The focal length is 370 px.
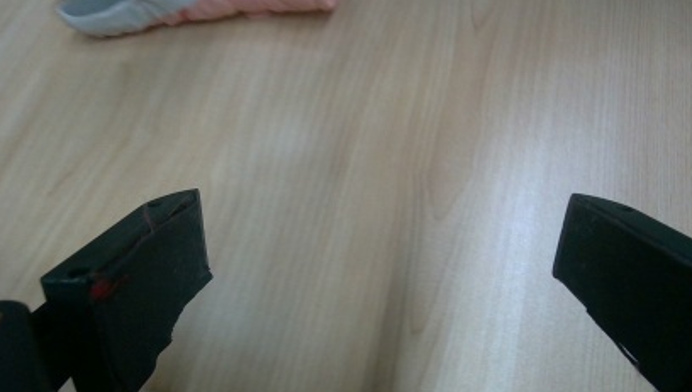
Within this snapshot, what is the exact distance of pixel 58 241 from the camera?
210 millimetres

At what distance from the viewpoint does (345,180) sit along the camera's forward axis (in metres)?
0.205

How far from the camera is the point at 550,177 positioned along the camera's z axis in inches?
7.67

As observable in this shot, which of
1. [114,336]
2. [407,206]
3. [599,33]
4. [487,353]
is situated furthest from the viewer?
[599,33]

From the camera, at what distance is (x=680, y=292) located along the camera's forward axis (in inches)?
2.39

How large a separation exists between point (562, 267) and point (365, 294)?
4.33 inches

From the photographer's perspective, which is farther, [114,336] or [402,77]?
[402,77]

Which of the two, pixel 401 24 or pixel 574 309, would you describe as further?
pixel 401 24

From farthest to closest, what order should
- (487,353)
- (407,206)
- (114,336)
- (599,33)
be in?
(599,33) → (407,206) → (487,353) → (114,336)

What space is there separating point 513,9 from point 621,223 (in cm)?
21.1

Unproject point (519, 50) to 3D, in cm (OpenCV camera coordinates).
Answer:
(10.6, -8.9, 22.2)

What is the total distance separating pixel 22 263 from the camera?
8.17 inches

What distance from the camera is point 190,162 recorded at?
21.9 centimetres

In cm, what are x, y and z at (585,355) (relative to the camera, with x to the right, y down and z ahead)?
(10.9, 7.2, 16.6)

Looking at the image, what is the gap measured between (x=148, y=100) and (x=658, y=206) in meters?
0.299

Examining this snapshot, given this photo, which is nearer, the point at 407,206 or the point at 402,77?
the point at 407,206

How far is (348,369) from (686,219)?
0.596ft

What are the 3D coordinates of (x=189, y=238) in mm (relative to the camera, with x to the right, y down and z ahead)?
(-35, 9, 81)

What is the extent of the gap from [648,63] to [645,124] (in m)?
0.041

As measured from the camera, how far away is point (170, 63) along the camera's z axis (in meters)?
0.245

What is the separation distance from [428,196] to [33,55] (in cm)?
29.3

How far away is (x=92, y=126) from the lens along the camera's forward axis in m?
0.235

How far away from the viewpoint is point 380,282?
0.185 meters
